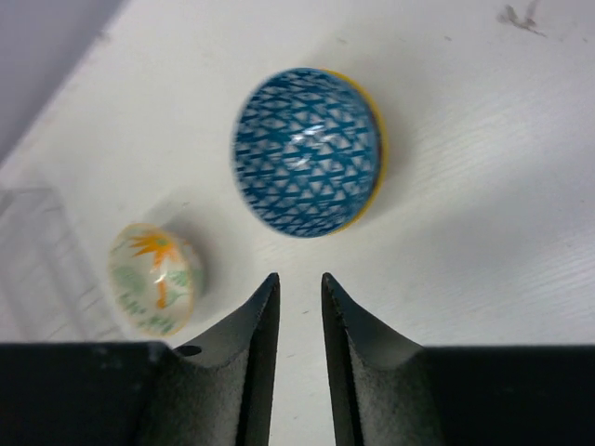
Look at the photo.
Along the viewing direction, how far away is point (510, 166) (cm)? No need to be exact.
26 centimeters.
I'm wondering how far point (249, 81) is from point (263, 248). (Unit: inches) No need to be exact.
6 inches.
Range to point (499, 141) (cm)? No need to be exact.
26 centimeters.
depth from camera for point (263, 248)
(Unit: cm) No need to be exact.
37 centimeters.
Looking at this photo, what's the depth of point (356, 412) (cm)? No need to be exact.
7 centimeters.
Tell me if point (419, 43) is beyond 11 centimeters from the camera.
Yes.
